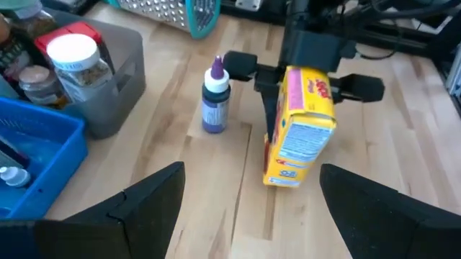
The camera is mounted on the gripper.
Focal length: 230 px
Query: What's the spacing between the jaw tips and the small purple bottle at pixel x=215, y=101, in centimetres?
Result: approx. 16.9 cm
Query: What lateral correction lines the TCP up with the yellow cereal box at pixel x=302, y=129, in centimetres?
Result: right 4.8 cm
Query: How far should I advance the hand so its fingertips are level with the yellow cereal box at pixel x=302, y=129, in centimetres?
Result: approx. 8.7 cm
